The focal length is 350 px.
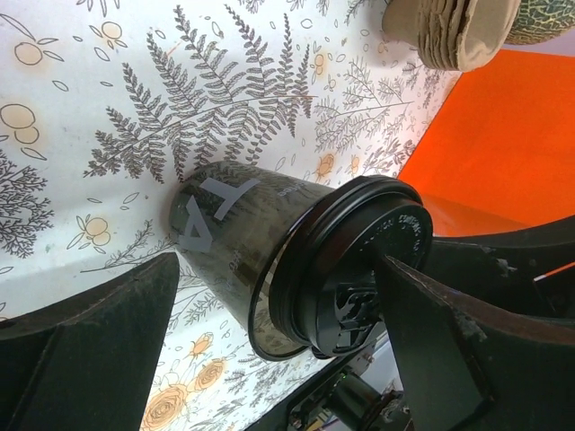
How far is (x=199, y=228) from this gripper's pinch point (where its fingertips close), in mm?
45

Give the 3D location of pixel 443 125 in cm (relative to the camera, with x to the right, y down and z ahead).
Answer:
(18.7, -10.8, 40.3)

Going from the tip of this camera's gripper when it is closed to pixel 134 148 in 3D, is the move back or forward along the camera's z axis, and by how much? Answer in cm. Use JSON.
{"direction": "forward", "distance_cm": 2.5}

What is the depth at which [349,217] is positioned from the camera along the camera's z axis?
0.439 ft

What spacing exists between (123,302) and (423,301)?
0.084 m

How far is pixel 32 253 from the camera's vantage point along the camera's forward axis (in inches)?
6.26

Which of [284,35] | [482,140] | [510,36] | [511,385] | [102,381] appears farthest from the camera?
[482,140]

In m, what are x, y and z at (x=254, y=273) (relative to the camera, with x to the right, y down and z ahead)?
(-0.010, 0.021, 0.137)

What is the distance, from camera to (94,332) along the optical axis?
0.082m

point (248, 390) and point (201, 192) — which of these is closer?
point (201, 192)

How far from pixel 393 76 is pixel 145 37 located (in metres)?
0.232

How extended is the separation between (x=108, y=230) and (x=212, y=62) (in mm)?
104

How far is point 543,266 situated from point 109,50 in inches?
9.38

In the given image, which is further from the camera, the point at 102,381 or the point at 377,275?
the point at 377,275

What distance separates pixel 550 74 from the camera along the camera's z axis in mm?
371

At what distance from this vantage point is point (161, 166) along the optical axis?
188 mm

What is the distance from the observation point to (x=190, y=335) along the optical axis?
0.254m

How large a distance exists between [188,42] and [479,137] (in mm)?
330

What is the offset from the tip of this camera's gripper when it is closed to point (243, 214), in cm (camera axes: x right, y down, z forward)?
(-1.5, -2.0, 0.3)

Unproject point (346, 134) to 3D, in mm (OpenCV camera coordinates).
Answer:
(56, -72, 298)

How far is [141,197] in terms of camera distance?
18.7cm

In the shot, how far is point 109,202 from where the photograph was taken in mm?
176

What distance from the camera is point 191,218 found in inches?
6.93

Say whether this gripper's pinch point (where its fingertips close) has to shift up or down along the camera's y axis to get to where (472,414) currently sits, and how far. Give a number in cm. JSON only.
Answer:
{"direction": "down", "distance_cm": 2.5}

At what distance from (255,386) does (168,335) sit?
0.495 feet

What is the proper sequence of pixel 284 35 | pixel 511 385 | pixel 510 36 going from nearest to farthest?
pixel 511 385 → pixel 284 35 → pixel 510 36

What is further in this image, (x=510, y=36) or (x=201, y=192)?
(x=510, y=36)
